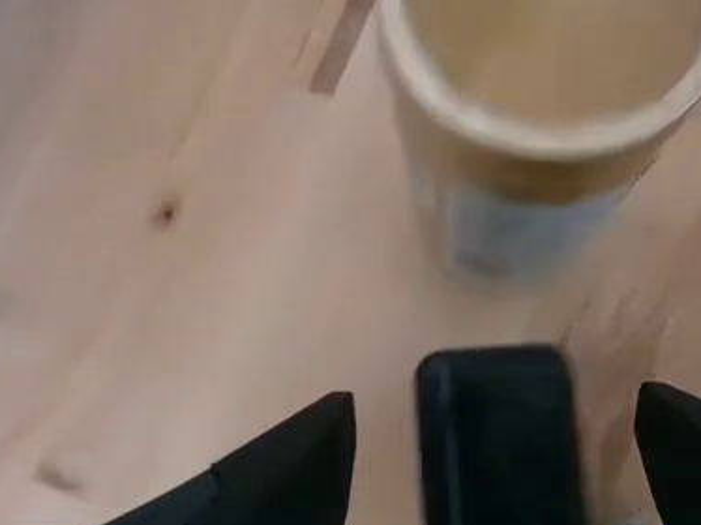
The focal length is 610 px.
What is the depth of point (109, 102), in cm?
21.7
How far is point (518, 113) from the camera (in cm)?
9.4
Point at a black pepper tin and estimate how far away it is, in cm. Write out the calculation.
Position in the image: (497, 484)
Opposite edges: (424, 504), (583, 491)
Apparent size = sqrt((583 - 424)**2 + (504 - 491)**2) = 160 px
Physical size ~ 3.0 cm
Depth = focal length * physical size / apparent size = 610 * 3.0 / 160 = 11.4 cm
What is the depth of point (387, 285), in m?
0.205
